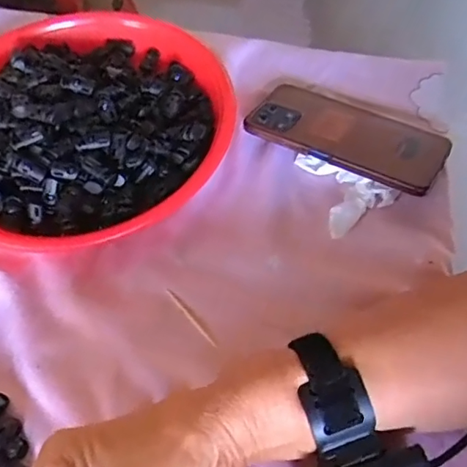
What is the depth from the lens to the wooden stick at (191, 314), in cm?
37.0
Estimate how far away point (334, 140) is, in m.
0.434
